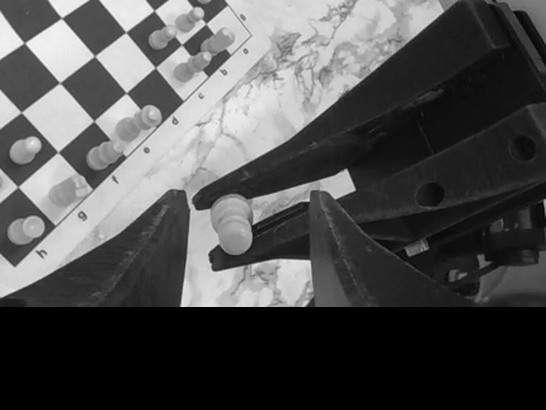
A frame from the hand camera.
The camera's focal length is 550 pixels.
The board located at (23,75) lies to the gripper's left.
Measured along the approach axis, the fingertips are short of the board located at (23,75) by 7.9 inches.
